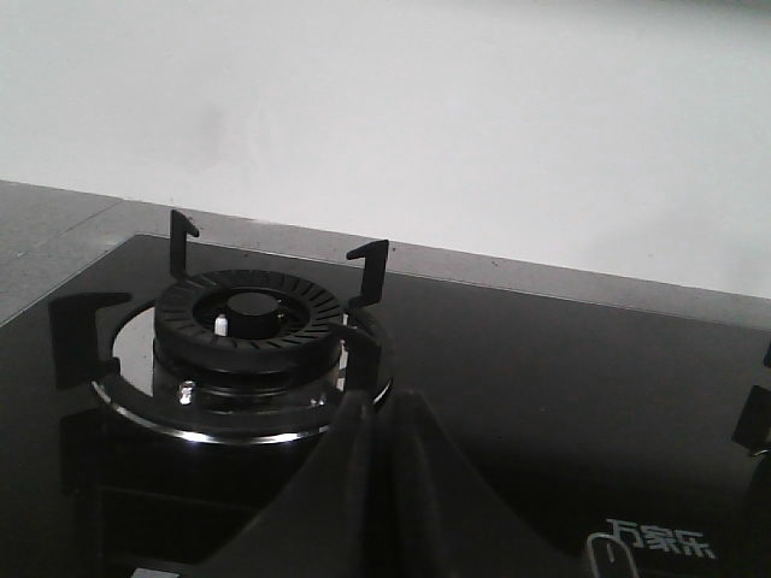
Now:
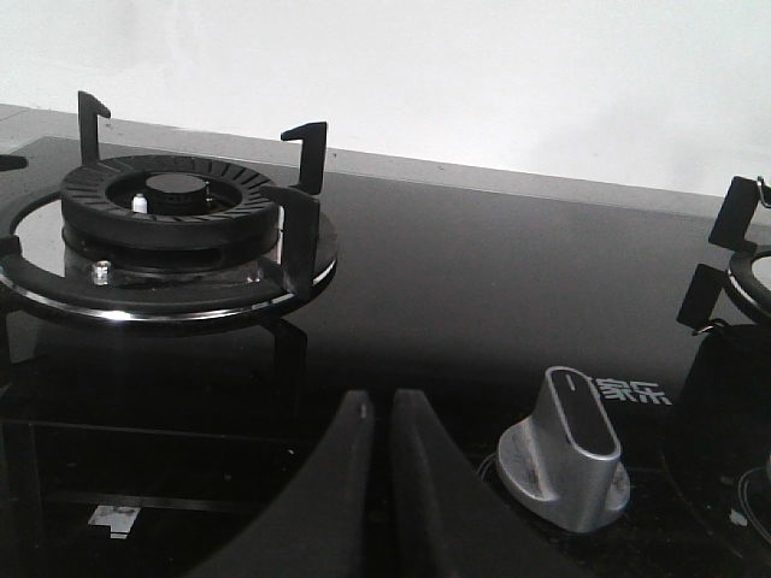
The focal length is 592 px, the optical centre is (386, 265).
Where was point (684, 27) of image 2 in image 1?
[741, 138]
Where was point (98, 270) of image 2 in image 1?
[183, 390]
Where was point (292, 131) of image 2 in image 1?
[355, 251]
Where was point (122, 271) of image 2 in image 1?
[203, 390]
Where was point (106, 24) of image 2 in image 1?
[196, 129]
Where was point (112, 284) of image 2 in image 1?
[194, 404]
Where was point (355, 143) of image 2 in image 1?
[414, 235]
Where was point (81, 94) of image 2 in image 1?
[174, 212]
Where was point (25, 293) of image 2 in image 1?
[121, 410]
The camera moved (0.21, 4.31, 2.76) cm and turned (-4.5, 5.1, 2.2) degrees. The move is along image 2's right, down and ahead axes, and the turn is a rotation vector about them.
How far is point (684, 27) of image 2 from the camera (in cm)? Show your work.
Same point in image 1: (741, 138)
Lens distortion: small
Corrected for the turn = (741, 138) rotated by (4.5, -5.1, -2.2) degrees = (673, 83)
Parallax in y = 83 - 27 = 56 px
Pixels from centre = 83 - 265 = -182 px
Depth = (focal length · move down - pixels from centre · move ahead) / parallax = (592 · 4.31 - (-182) · 2.76) / 56 = (2551.52 - (-502.32)) / 56 = 3053.84 / 56 = 54.5 cm
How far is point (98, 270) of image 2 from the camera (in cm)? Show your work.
Same point in image 1: (183, 390)
Lens distortion: small
Corrected for the turn = (183, 390) rotated by (4.5, -5.1, -2.2) degrees = (130, 354)
Parallax in y = 354 - 270 = 84 px
Pixels from centre = 354 - 265 = 89 px
Depth = (focal length · move down - pixels from centre · move ahead) / parallax = (592 · 4.31 - 89 · 2.76) / 84 = (2551.52 - 245.64) / 84 = 2305.88 / 84 = 27.5 cm
